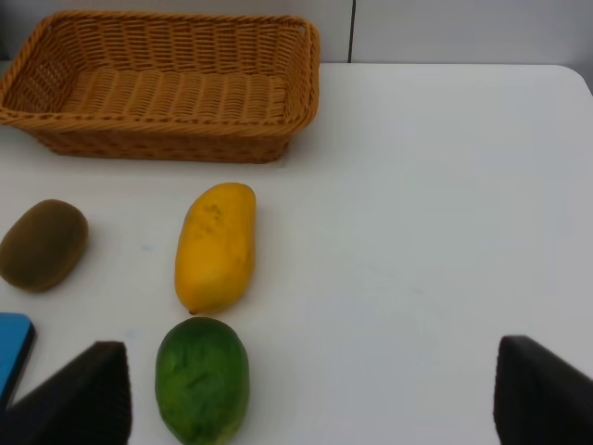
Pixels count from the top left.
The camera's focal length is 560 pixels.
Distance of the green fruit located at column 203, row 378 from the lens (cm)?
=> 32.4
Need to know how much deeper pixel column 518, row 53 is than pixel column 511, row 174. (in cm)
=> 9.2
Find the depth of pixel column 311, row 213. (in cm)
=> 49.1
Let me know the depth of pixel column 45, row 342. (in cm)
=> 41.0
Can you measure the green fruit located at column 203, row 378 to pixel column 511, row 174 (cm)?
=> 34.9
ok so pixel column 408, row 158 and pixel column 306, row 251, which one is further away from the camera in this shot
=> pixel column 408, row 158
